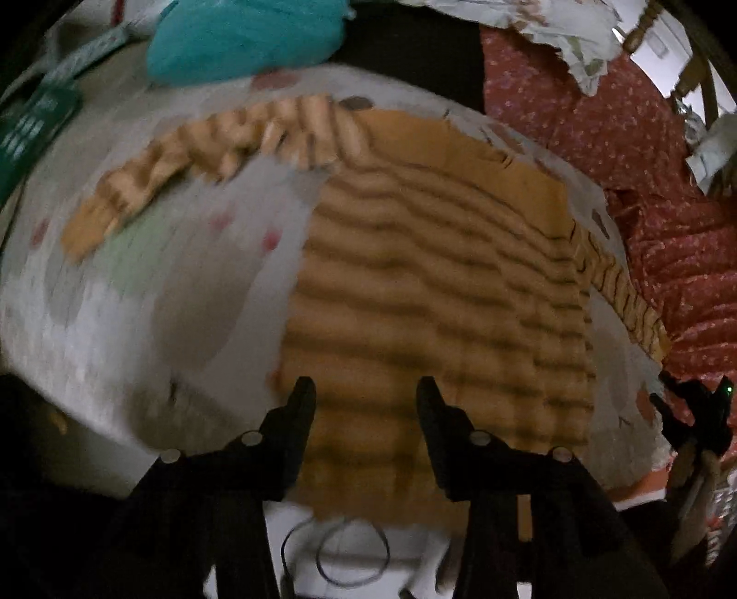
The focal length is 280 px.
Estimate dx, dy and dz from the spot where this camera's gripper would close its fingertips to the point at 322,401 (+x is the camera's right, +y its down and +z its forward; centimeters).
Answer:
(-3.2, 3.2, 6.8)

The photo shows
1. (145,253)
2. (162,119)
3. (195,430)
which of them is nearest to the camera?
(195,430)

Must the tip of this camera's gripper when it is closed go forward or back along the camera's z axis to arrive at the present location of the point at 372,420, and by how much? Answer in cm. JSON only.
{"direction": "forward", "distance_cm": 6.9}

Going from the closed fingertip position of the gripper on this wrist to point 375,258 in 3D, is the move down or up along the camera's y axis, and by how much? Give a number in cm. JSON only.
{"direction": "up", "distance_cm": 8.1}

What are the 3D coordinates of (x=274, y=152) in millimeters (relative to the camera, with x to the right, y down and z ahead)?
(-110, -186, 289)

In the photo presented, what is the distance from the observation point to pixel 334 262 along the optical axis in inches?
9.70

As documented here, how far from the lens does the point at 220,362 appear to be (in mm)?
195

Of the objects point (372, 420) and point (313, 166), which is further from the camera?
point (313, 166)

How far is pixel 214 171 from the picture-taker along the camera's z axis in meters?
0.255

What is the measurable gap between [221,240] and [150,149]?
0.621 ft

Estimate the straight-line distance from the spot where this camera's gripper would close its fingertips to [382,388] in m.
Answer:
0.086

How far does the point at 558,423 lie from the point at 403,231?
0.264 metres

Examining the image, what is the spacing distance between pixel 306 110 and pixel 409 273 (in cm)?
26.8

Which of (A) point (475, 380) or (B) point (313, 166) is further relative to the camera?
(B) point (313, 166)

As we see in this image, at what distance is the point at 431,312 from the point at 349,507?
0.579 ft

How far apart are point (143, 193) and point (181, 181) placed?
1.92 inches

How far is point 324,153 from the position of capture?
0.292 m

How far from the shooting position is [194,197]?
0.241m

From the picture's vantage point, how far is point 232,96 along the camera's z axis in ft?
1.044

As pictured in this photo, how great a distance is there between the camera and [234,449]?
0.232 ft

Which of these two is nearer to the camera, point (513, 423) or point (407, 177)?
point (513, 423)

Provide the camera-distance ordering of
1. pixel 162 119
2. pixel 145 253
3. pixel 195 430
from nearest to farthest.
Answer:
pixel 195 430
pixel 145 253
pixel 162 119

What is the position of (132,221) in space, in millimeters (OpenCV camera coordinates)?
(-242, -90, 209)

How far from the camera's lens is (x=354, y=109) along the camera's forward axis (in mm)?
367

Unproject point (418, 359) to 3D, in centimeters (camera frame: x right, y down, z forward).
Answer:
(4.2, 4.1, 22.6)

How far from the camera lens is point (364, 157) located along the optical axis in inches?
11.72

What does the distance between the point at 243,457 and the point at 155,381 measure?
171mm
